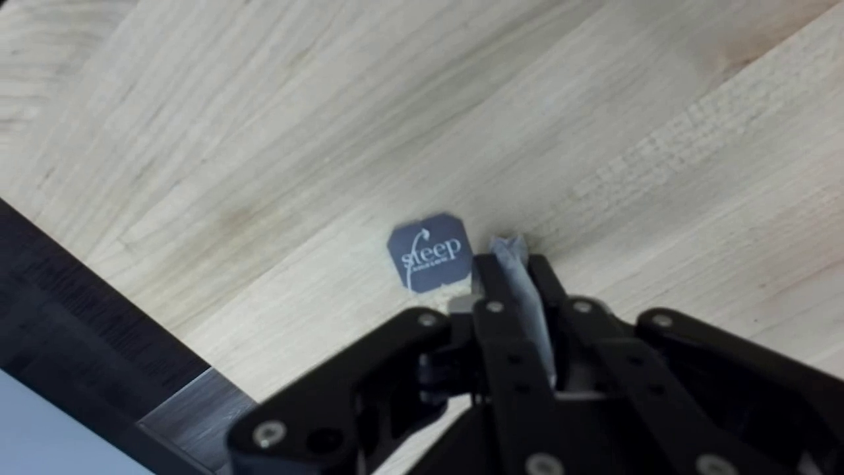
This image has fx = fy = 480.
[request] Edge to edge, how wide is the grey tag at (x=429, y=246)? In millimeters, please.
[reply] About 27 millimeters across.
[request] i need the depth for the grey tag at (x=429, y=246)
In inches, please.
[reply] Estimated at 6.7 inches.
